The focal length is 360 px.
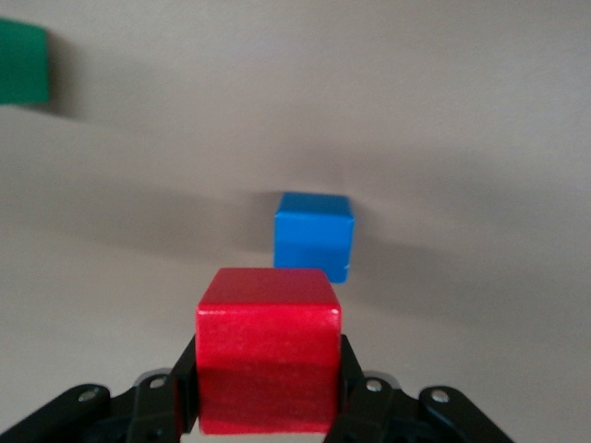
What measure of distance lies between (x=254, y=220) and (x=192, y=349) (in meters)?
0.145

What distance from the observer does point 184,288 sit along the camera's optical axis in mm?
301

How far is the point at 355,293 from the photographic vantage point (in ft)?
0.967

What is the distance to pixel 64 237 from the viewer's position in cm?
29.0

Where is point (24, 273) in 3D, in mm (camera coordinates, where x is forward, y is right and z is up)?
(304, -235, -44)

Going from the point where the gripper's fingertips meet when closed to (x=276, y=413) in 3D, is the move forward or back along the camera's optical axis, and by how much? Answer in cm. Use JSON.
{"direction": "back", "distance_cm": 3.7}

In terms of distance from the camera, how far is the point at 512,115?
0.240m

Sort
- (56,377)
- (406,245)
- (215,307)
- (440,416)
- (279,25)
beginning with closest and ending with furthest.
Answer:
(440,416) → (215,307) → (279,25) → (406,245) → (56,377)

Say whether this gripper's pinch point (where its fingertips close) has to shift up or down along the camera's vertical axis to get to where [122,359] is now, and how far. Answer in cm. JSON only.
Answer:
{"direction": "down", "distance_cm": 6.8}

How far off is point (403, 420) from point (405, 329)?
0.699 ft

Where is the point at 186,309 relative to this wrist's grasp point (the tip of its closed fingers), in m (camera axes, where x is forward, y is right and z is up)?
(0.145, -0.086, -0.015)

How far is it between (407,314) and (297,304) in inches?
8.01

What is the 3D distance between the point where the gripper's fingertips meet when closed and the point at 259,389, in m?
0.038

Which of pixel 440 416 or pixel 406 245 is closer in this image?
pixel 440 416

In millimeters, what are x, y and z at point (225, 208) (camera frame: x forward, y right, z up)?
(274, -55, 11)

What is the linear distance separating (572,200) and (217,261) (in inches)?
10.70

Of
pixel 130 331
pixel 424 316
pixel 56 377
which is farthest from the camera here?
pixel 56 377

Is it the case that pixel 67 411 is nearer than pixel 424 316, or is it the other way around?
pixel 67 411

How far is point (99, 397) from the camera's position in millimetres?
107

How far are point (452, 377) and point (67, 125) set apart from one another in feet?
1.240

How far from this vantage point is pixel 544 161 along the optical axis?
0.250 meters

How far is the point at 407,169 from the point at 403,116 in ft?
0.122

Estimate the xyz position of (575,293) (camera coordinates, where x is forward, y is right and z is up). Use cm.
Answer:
(28.5, 22.4, -5.7)

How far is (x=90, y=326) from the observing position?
1.052ft

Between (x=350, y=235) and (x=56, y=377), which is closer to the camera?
(x=350, y=235)

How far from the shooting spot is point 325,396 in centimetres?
12.7

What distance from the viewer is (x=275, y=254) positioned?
23.5 centimetres
